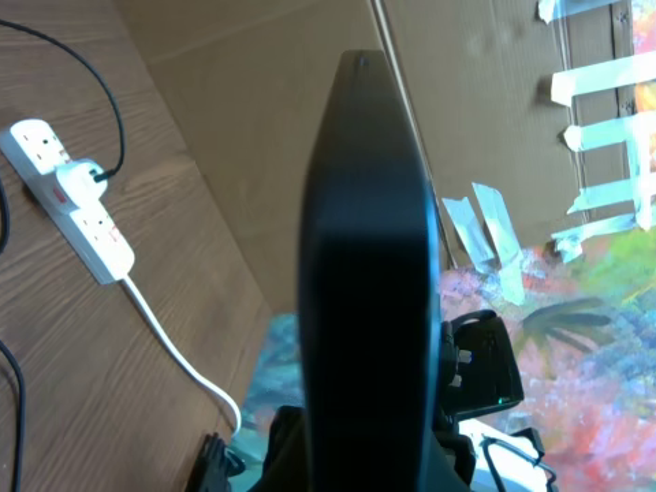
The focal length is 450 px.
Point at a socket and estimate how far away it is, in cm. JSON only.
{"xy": [29, 142], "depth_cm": 48.4}
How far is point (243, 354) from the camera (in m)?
0.872
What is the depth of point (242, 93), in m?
0.853
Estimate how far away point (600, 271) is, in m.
1.029
